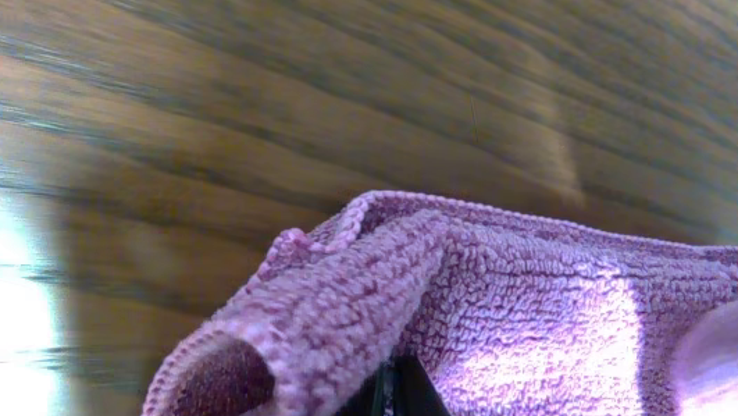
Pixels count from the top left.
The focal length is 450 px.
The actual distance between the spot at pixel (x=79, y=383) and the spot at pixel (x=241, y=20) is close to 0.070m.
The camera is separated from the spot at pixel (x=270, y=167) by 0.086m.
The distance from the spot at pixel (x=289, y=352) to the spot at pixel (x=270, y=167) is 0.038m.
